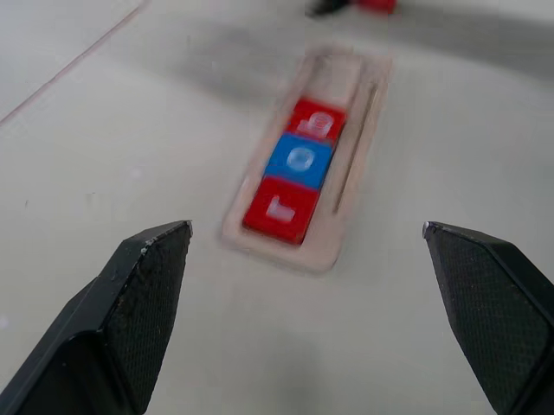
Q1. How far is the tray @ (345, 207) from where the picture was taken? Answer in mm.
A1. 182 mm

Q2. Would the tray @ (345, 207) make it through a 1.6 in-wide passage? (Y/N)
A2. N

